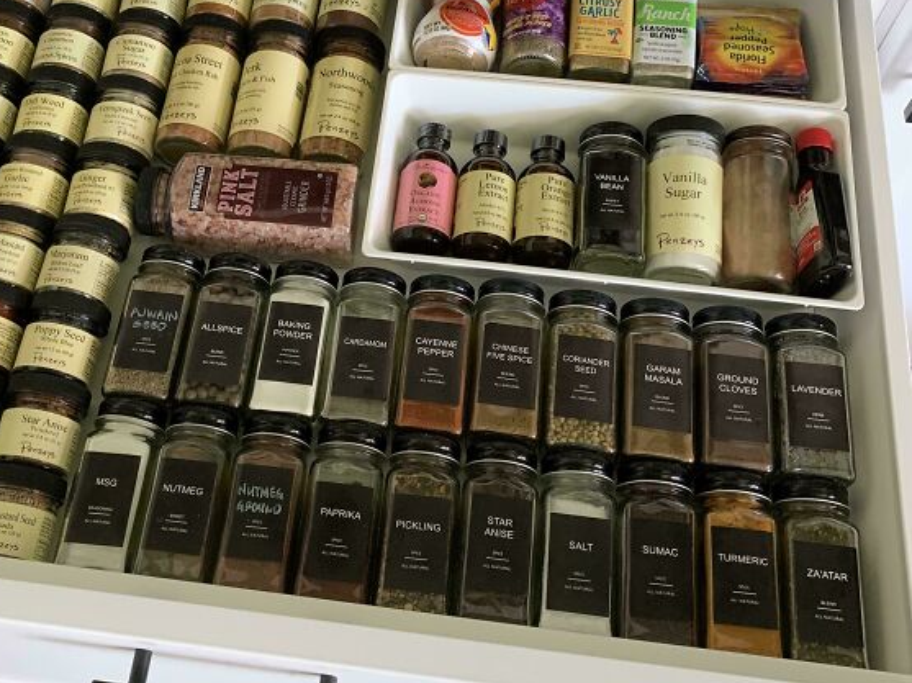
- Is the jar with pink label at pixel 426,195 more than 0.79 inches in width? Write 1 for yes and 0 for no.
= 1
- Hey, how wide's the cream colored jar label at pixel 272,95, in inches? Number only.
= 1.7
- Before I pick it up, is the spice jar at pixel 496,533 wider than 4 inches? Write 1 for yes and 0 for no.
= 0
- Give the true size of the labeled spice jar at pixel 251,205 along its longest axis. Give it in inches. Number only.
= 5.6
